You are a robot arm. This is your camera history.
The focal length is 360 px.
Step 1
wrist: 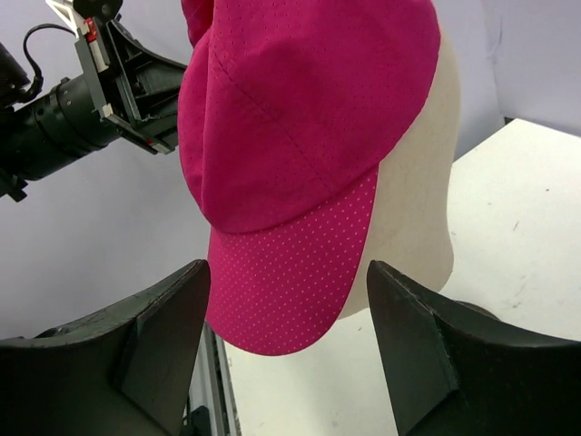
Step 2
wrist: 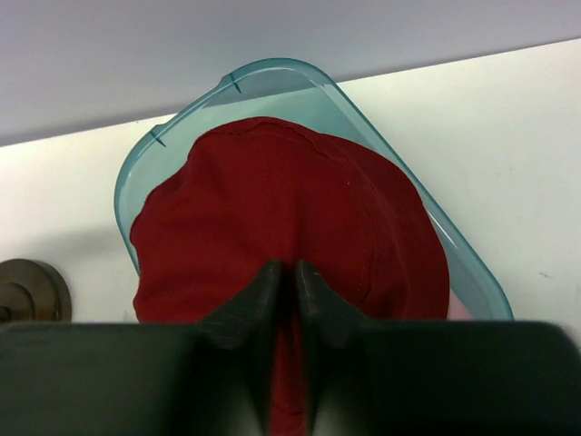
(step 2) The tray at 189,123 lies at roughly 37.4cm from the camera.
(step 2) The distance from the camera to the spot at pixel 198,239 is 15.8cm.
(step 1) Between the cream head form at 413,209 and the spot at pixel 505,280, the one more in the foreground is the cream head form at 413,209.
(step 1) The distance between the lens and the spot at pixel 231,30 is 12.6cm.
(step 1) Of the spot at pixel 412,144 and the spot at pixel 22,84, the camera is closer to the spot at pixel 412,144.
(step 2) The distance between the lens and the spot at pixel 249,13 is 32.2cm.
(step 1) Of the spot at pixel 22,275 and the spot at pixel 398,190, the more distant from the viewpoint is the spot at pixel 22,275.
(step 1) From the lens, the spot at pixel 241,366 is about 61.0cm away.
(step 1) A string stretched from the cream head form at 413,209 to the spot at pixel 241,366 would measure 50.4cm.
